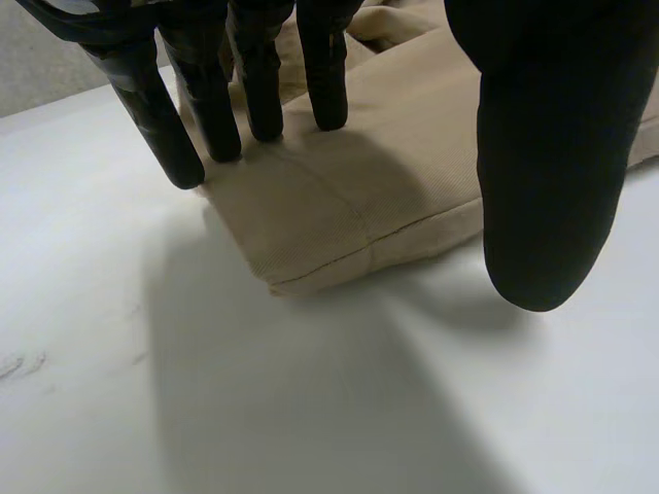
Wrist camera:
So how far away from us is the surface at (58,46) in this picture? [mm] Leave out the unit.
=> 545
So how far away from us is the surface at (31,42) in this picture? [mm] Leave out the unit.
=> 533
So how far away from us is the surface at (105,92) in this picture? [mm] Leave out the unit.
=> 557
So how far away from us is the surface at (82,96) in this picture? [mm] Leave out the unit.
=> 565
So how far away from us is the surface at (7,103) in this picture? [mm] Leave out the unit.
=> 557
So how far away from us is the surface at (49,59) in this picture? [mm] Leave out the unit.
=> 549
